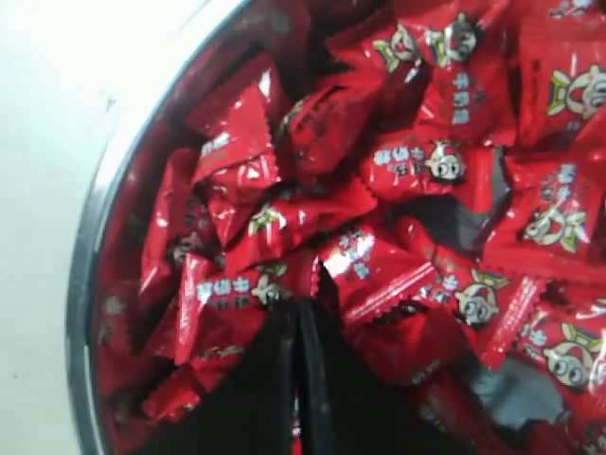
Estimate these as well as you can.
**My fingers vs the red candy at (x=285, y=276): how far apart, left to right?**
left by 0.4 cm

**How far does the hand have to reach forward to get level with the red candy at (x=285, y=276)?**
1.3 cm

